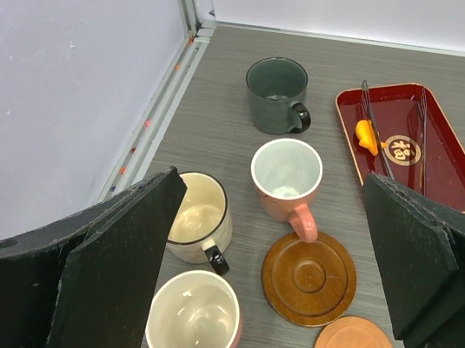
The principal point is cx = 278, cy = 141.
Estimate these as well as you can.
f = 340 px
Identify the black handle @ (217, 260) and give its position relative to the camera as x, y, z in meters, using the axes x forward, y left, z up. (0.355, 0.064, -0.125)
